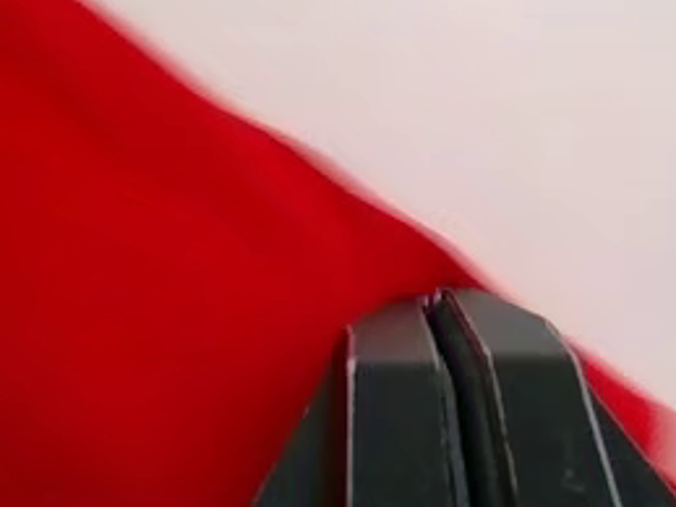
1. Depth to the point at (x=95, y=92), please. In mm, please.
The point at (x=95, y=92) sits about 104 mm away.
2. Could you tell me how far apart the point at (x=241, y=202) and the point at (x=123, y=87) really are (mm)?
Close to 18 mm.
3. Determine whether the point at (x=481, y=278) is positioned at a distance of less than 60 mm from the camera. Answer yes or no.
no
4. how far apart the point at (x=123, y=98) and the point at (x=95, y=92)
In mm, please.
About 3 mm, straight-line.
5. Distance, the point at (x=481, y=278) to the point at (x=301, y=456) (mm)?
I'd say 37 mm.
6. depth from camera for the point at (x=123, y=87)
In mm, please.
Its depth is about 105 mm.
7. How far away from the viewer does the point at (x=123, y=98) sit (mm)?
Approximately 104 mm.
